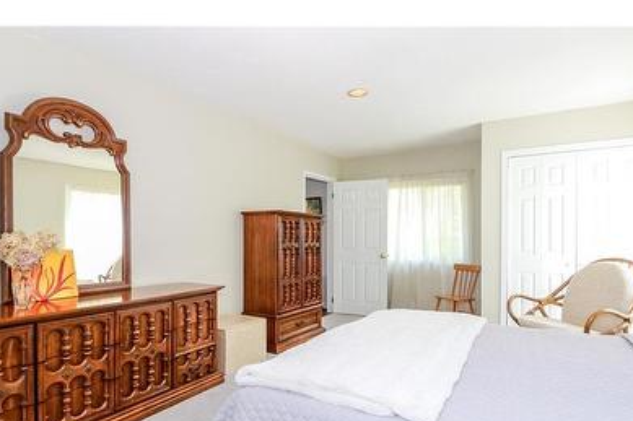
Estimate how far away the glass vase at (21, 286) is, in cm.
209.2
